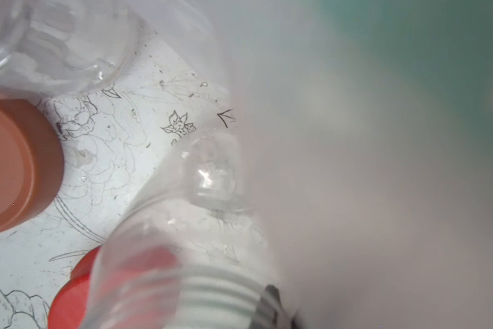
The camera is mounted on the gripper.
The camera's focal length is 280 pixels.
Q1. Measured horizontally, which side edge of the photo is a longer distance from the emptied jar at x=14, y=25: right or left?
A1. Right

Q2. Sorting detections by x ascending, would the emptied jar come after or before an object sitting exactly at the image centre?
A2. Before

